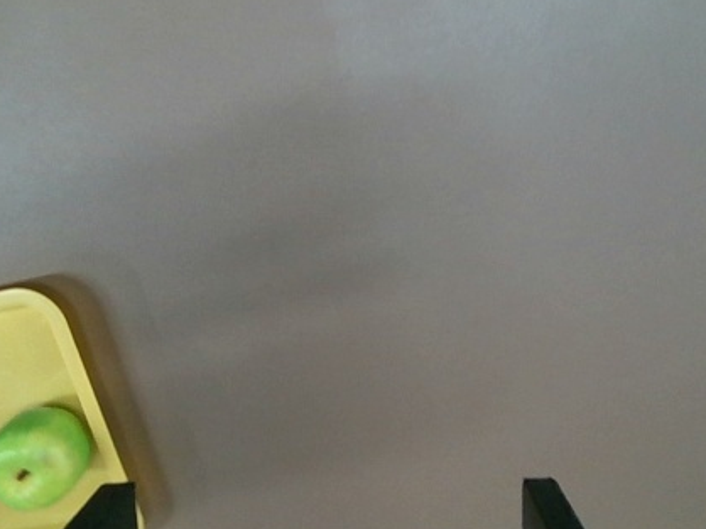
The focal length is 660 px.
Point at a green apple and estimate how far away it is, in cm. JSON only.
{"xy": [38, 455], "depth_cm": 53.3}
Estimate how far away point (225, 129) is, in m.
0.511
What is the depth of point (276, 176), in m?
0.521
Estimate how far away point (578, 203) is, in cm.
51.7
